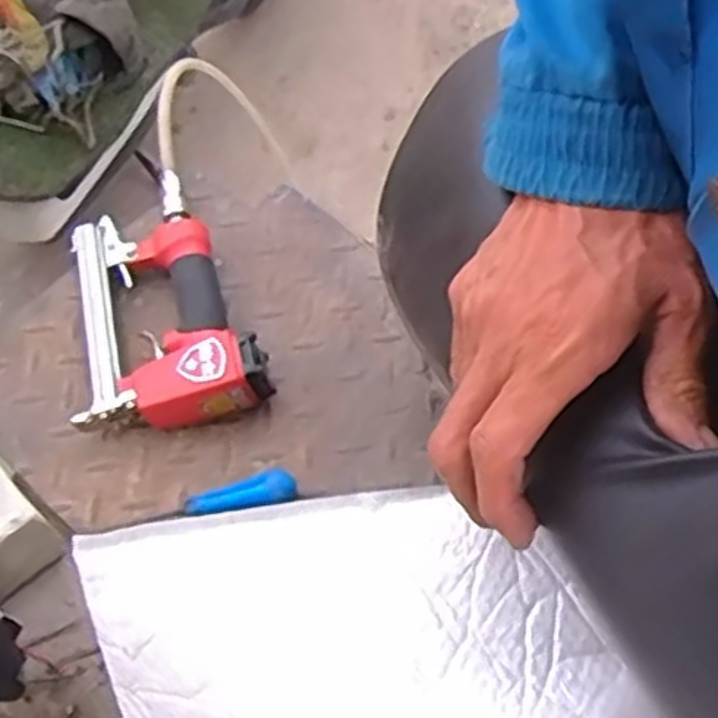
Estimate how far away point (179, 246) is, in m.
0.69
